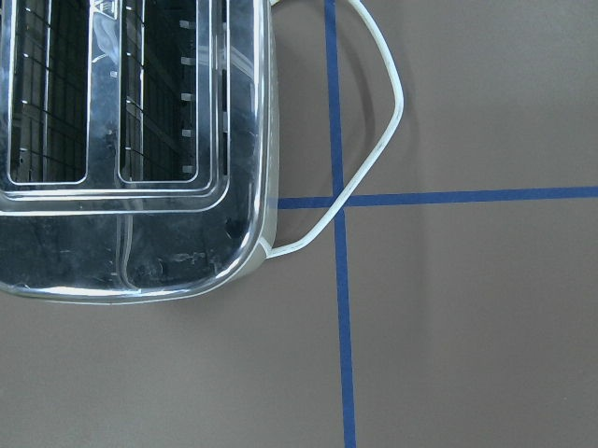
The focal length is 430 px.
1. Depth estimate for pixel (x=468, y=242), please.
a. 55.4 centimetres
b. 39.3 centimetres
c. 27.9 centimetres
b.
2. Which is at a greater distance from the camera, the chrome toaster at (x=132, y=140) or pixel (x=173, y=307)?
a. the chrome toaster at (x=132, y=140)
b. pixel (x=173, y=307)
b.
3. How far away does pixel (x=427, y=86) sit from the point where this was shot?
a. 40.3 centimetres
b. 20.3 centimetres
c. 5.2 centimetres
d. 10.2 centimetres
a.
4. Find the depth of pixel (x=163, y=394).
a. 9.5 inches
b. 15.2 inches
b.
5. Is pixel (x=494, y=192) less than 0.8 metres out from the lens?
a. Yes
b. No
a.
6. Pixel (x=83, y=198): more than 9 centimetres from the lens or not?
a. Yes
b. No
a.
